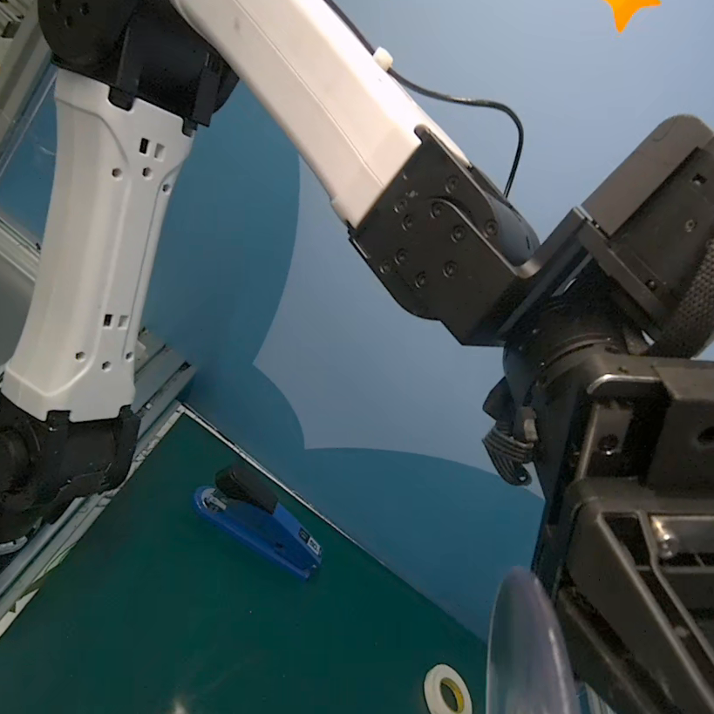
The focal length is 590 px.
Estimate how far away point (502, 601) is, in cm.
13.5
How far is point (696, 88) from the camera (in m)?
0.593
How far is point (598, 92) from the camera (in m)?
0.597
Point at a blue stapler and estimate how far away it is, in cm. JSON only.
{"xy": [258, 518], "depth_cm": 62.6}
